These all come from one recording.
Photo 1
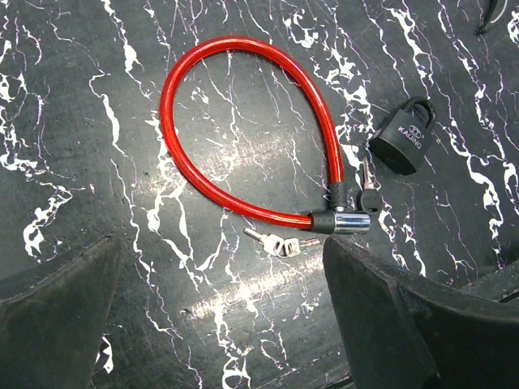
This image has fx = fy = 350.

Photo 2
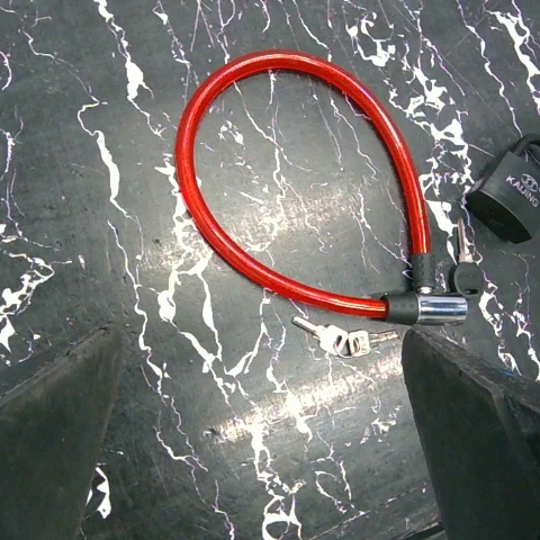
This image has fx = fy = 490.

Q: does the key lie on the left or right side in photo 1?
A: right
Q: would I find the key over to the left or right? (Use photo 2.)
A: right
